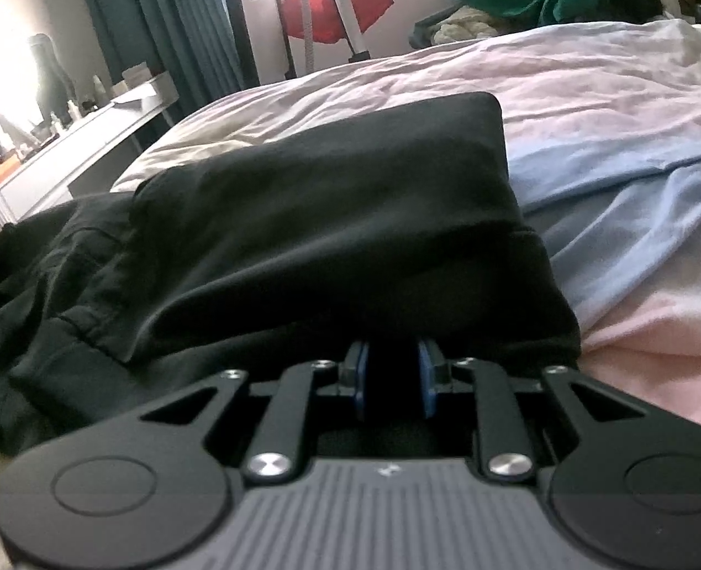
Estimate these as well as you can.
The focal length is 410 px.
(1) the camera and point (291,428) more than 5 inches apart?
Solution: no
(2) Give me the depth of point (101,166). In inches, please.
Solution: That's 71.2 inches.
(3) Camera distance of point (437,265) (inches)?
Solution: 5.7 inches.
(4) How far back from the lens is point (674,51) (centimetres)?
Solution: Looks like 36.5 centimetres.
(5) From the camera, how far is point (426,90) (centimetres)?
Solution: About 48.2 centimetres.
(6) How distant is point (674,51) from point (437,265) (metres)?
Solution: Roughly 0.560 metres in a straight line.
